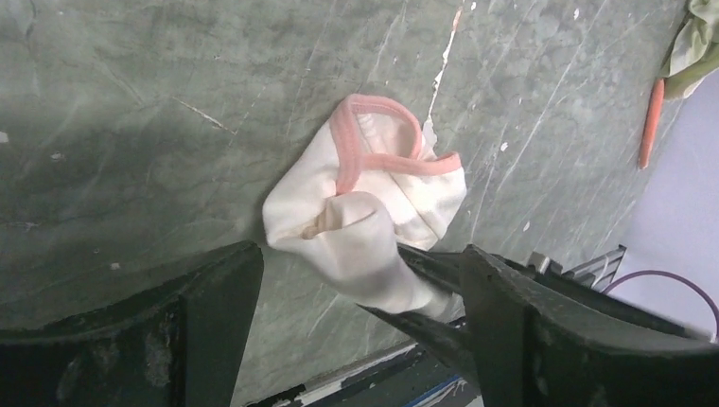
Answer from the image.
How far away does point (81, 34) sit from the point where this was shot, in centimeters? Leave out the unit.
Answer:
9.5
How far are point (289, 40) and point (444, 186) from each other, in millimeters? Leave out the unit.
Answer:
92
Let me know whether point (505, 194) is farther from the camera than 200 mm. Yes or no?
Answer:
yes
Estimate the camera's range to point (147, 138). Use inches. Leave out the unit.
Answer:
4.5
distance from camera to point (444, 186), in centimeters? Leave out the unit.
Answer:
18.4
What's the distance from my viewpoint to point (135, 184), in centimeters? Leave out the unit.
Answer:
11.6
